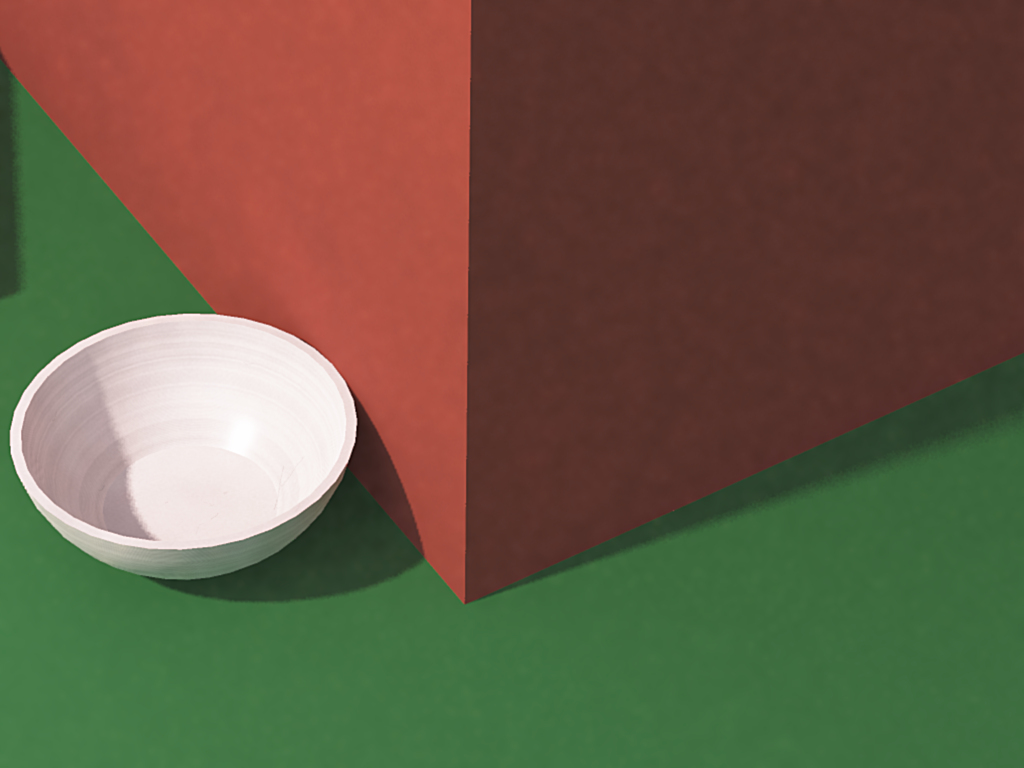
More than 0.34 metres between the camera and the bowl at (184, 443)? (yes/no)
Yes
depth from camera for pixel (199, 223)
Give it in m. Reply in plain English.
Close to 0.872 metres.
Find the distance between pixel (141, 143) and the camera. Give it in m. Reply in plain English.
Pixel (141, 143) sits about 0.892 metres away.
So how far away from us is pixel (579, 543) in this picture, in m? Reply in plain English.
I'd estimate 0.809 metres.
